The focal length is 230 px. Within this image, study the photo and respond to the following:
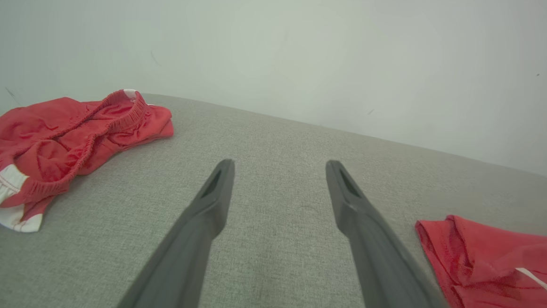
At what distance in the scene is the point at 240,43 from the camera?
1.805ft

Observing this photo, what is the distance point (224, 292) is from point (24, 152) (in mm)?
219

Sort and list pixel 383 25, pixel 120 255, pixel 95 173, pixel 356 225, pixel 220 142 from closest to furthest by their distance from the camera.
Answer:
1. pixel 356 225
2. pixel 120 255
3. pixel 95 173
4. pixel 220 142
5. pixel 383 25

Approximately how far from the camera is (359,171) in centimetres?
31.5

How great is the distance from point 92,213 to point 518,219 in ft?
1.67

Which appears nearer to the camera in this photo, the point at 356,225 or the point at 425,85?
the point at 356,225

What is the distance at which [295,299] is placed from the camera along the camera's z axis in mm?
167

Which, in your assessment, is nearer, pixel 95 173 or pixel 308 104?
pixel 95 173

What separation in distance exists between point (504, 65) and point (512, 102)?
11.2cm

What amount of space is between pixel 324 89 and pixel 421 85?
0.25m

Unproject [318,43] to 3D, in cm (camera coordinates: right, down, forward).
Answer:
(10.7, -26.2, 54.4)

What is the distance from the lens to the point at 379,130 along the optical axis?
25.21 inches

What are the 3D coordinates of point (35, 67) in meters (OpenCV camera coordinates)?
(-0.657, -0.240, 0.595)

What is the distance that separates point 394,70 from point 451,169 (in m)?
0.29

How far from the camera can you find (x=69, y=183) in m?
0.20

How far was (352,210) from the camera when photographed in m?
0.08

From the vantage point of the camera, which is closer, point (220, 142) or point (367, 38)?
point (220, 142)

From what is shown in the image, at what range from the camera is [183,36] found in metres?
0.55

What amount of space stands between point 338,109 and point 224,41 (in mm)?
338

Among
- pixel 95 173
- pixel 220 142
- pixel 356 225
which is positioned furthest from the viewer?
pixel 220 142

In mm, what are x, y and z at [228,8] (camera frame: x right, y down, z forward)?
(-101, -330, 518)

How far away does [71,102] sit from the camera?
27.7 centimetres

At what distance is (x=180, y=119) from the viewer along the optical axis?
0.36m
